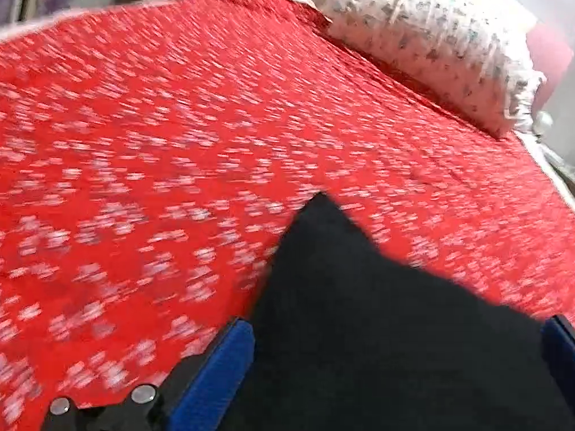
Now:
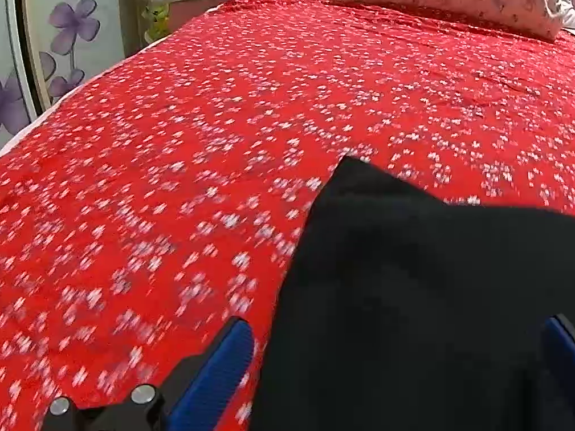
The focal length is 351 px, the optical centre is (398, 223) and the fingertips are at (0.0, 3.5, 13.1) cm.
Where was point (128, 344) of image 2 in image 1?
[88, 296]
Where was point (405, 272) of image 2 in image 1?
[355, 313]
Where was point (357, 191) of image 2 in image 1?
[330, 225]
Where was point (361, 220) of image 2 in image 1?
[330, 254]
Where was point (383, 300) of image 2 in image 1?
[338, 333]
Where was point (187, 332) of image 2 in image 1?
[146, 303]
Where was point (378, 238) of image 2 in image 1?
[339, 274]
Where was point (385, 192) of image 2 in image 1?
[350, 234]
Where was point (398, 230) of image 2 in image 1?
[355, 272]
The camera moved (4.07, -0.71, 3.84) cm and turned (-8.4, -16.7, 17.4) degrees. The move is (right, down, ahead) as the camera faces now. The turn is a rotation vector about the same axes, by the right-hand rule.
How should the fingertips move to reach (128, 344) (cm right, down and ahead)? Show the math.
Match in image 1: (88, 296)
Lens distortion: significant, but it mostly cancels in the depth
Corrected for the turn = (88, 296) rotated by (8.4, 16.7, -17.4) degrees = (262, 295)
Parallax in x = 262 - 128 = 134 px
Pixels from centre = 262 - 398 = -136 px
Depth = (focal length * move right - pixels from centre * move ahead) / parallax = (351 * 4.07 - (-136) * 3.84) / 134 = (1428.57 - (-522.24)) / 134 = 1950.81 / 134 = 14.6 cm
Right of the camera: about -15.4 cm
Down from the camera: about 6.9 cm
From the fingertips = (right, down, depth) - fingertips = (-15.4, 6.9, 14.6) - (0.0, 3.5, 13.1) = (-15.4, 3.4, 1.5) cm
Between the fingers? no
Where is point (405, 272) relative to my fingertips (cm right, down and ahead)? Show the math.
Match in image 1: (355, 313)
Lens distortion: small
Corrected for the turn = (355, 313) rotated by (8.4, 16.7, -17.4) degrees = (478, 254)
Parallax in x = 478 - 405 = 73 px
Pixels from centre = 478 - 398 = 80 px
Depth = (focal length * move right - pixels from centre * move ahead) / parallax = (351 * 4.07 - 80 * 3.84) / 73 = (1428.57 - 307.2) / 73 = 1121.37 / 73 = 15.4 cm
Right of the camera = (x - centre x) * depth / focal length = (405 - 398) * 15.4 / 351 = 0.3 cm
Down from the camera = (y - centre y) * depth / focal length = (272 - 223) * 15.4 / 351 = 2.1 cm
From the fingertips = (right, down, depth) - fingertips = (0.3, 2.1, 15.4) - (0.0, 3.5, 13.1) = (0.3, -1.4, 2.3) cm
Between the fingers? no
